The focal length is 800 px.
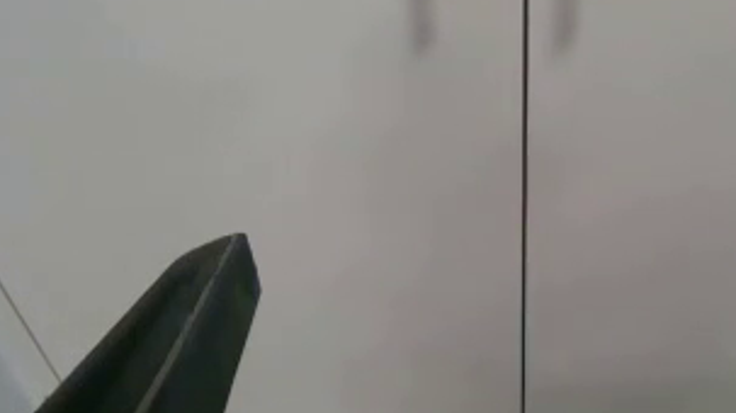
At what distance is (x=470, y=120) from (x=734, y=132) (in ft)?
0.533

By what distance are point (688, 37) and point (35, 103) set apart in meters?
0.386

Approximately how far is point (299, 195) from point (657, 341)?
29.7 centimetres

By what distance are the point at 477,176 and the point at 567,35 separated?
0.111m

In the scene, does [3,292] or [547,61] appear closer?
[547,61]

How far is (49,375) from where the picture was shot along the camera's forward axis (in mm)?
703

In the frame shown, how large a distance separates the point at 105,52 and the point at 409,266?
233 millimetres

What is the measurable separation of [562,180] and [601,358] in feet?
0.615

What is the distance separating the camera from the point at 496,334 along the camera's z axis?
60.9 centimetres

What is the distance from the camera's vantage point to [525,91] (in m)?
0.473

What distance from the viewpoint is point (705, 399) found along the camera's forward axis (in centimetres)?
63.6

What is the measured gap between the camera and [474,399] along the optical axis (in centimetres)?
66.9

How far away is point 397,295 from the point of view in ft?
1.947

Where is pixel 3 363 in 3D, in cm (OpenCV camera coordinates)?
(-29.7, 13.1, 69.2)

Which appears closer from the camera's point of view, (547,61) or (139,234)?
(547,61)

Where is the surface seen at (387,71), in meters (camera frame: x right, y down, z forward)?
(0.012, -0.077, 0.473)

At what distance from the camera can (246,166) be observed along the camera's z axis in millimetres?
531

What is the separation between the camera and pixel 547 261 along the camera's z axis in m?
0.552

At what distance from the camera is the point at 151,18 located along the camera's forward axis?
47.2 centimetres

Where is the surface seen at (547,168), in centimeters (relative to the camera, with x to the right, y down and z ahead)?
(11.4, -2.4, 50.2)

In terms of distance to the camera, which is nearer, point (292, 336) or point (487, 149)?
point (487, 149)
